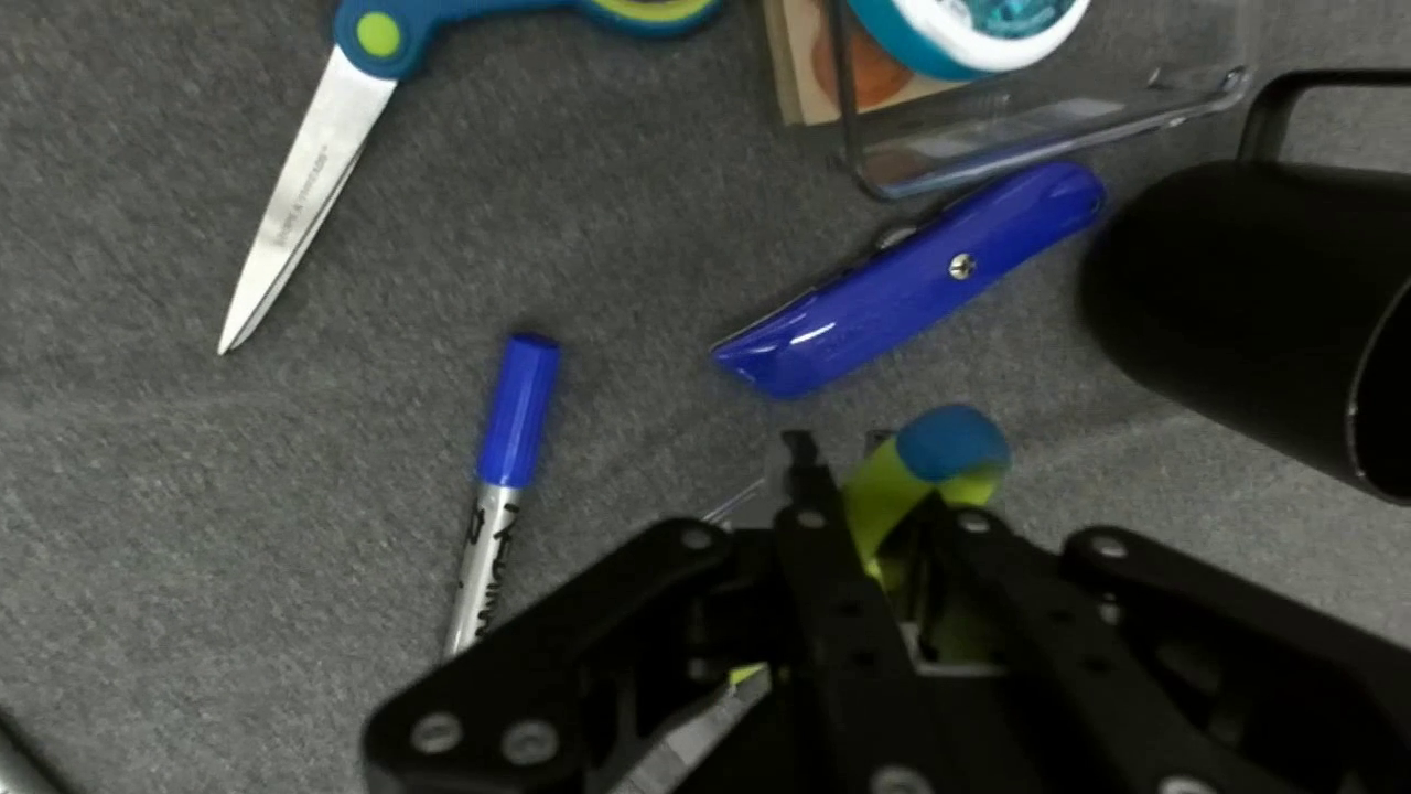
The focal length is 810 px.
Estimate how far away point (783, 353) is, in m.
0.255
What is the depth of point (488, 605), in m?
0.260
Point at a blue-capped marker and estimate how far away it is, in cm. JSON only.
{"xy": [519, 414], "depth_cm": 23.7}
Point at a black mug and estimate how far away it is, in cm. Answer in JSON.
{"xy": [1247, 298], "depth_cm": 22.4}
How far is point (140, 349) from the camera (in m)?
0.219
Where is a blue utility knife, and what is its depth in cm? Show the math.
Position in the image: (915, 287)
Edge pixels: (747, 382), (1093, 175)
Size in pixels = sqrt((1093 - 747)^2 + (382 - 175)^2) = 403 px
Real size ≈ 13.0 cm
Depth = focal length * real size / size in pixels = 810 * 13.0 / 403 = 26.1 cm
